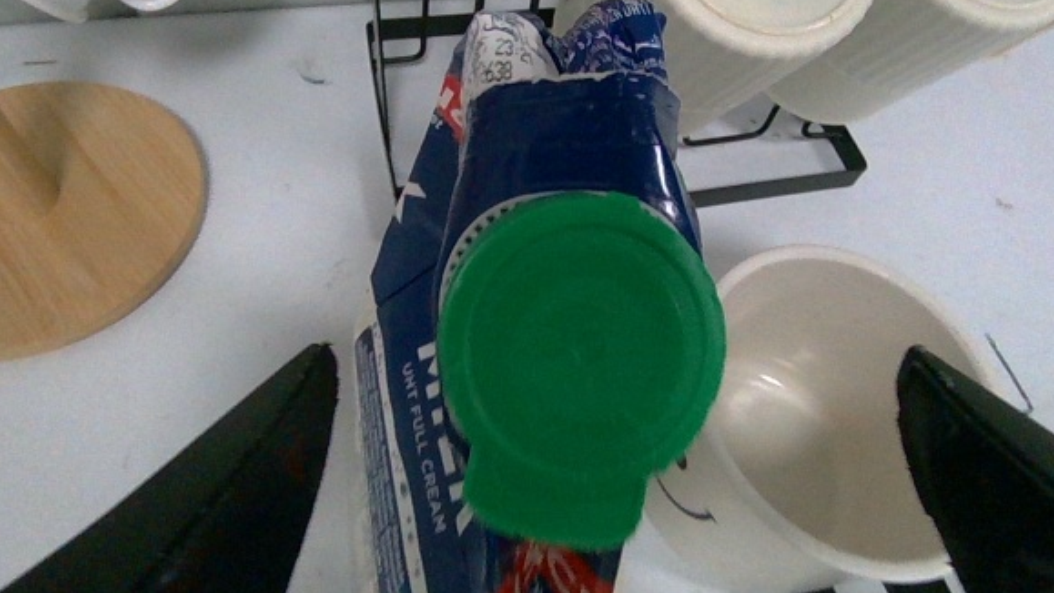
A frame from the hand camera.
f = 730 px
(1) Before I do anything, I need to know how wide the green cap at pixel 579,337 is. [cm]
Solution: 2.7
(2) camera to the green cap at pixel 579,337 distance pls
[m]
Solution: 0.071
